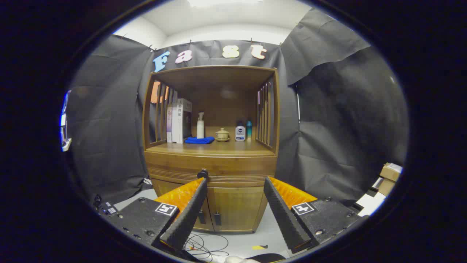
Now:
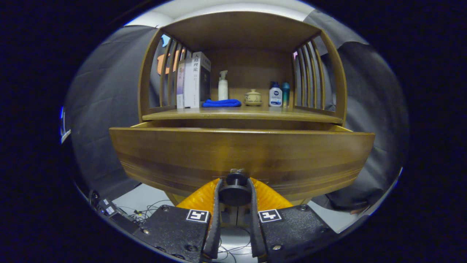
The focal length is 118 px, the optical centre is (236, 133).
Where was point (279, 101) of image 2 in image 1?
[243, 137]
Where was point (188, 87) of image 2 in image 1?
[174, 127]
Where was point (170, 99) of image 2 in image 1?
[162, 134]
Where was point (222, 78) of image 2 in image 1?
[200, 119]
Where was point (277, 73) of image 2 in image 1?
[242, 112]
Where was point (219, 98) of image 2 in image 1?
[197, 135]
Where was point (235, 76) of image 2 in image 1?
[211, 114]
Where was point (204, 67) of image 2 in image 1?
[186, 111]
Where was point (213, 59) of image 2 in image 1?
[194, 100]
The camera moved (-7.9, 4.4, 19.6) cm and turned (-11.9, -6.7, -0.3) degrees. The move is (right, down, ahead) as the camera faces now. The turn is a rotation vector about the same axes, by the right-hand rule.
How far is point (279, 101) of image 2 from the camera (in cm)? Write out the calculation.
Match in image 1: (243, 137)
Lens distortion: too large to triangulate
Depth by eye ~ 51.1 cm
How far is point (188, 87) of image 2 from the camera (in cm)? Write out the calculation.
Match in image 1: (174, 127)
Lens distortion: too large to triangulate
Depth by eye ~ 39.3 cm
